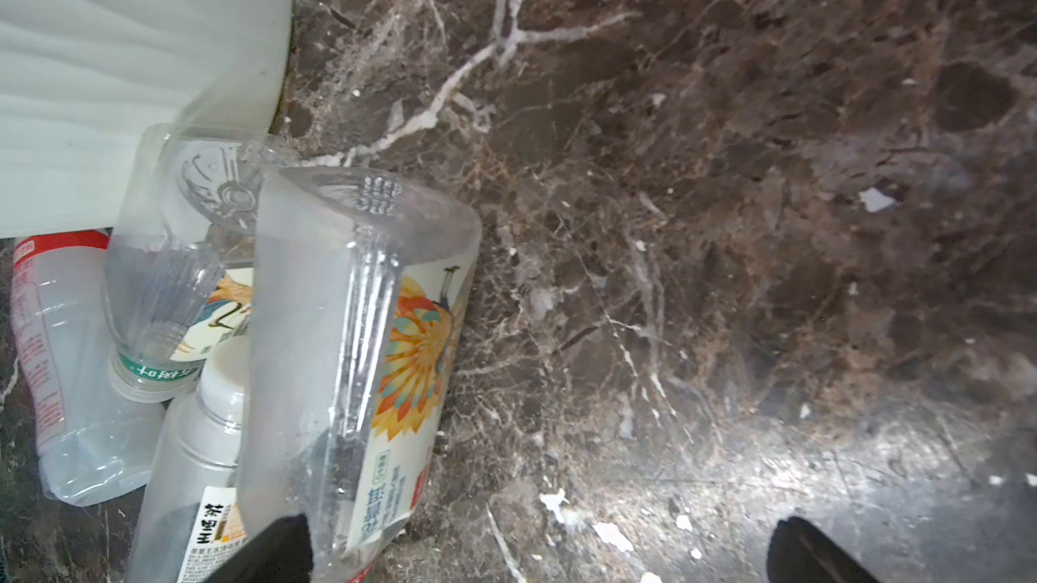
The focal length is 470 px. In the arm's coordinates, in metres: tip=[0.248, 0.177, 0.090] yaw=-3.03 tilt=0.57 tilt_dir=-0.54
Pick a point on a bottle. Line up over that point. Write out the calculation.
Bottle: at (97, 432)
Where the gripper would land: (645, 390)
Error right in the picture ≈ -0.270 m
Error up in the picture ≈ -0.050 m
Picture right, in the arm's axes = (cos(yaw), sin(yaw)) = (cos(-3.03), sin(-3.03)) = (-0.994, -0.111)
Picture up, in the arm's axes = (-sin(yaw), cos(yaw)) = (0.111, -0.994)
Move = error right × picture right + error up × picture up = -0.270 × (-0.994, -0.111) + (-0.050) × (0.111, -0.994) = (0.263, 0.080) m
New position = tip + move = (0.248, 0.177) + (0.263, 0.080) = (0.511, 0.257) m
Distance to move = √(0.263² + 0.080²) = 0.275 m
Lined up before moving (within 0.02 m)? 0.275 ≥ 0.02, so no
